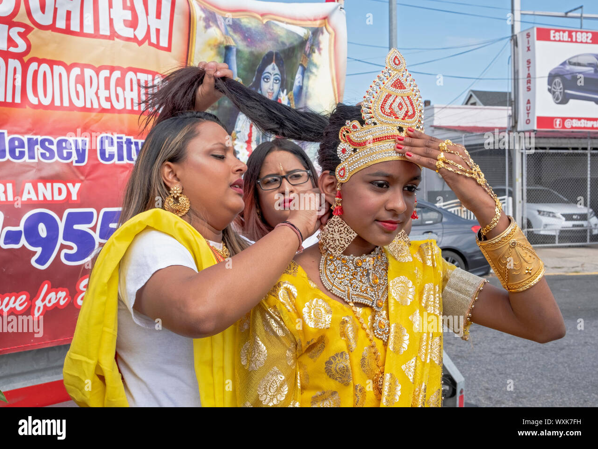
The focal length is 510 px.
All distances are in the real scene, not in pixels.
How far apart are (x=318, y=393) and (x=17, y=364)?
1960 mm

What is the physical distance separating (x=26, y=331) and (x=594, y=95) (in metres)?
14.2

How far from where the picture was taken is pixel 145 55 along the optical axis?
320cm

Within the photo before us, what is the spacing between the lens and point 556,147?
46.1 feet

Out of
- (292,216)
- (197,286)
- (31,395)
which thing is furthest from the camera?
(31,395)

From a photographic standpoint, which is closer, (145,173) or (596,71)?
(145,173)

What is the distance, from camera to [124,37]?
306cm

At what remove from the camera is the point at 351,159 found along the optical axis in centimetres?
162

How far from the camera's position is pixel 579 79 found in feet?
42.2

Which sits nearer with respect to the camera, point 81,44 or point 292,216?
point 292,216

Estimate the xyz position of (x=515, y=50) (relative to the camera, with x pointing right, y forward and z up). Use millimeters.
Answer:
(5254, 12430, 4233)

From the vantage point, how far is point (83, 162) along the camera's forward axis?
2920 mm

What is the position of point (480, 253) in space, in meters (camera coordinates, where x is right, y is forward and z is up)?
(2.95, 8.35, -0.47)

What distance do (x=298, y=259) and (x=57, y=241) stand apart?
171 centimetres

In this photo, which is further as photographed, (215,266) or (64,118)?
(64,118)

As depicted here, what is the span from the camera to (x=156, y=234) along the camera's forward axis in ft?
5.16

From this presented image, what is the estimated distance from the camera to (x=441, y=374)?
1688mm

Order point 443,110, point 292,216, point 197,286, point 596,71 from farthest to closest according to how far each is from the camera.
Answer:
point 443,110 → point 596,71 → point 292,216 → point 197,286

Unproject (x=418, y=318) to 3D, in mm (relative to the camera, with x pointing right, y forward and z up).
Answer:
(380, 1625, -299)

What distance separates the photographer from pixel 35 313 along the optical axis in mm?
2729

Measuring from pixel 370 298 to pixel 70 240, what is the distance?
193 cm

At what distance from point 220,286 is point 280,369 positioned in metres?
0.33

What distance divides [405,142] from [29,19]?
223 centimetres
